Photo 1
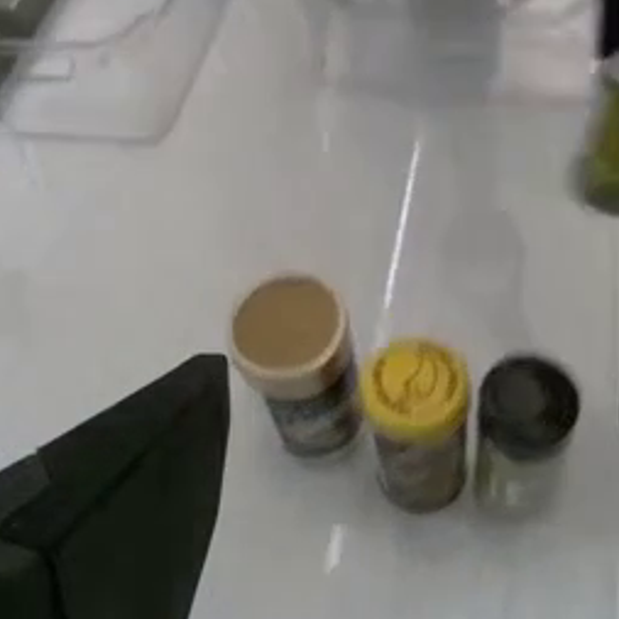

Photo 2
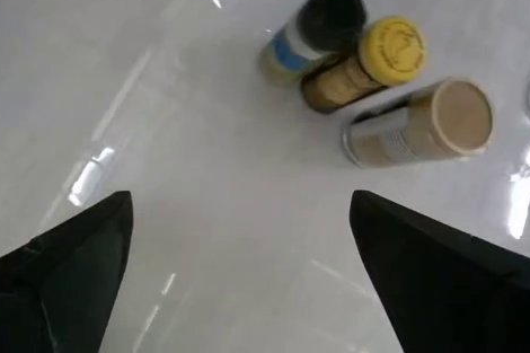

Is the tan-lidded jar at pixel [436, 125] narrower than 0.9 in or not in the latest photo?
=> No.
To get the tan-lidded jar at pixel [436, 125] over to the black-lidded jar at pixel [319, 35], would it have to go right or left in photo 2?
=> Left.
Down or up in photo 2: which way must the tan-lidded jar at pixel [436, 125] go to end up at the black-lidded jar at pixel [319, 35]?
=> Up.
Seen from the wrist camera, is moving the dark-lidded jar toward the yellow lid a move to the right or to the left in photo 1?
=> Left.
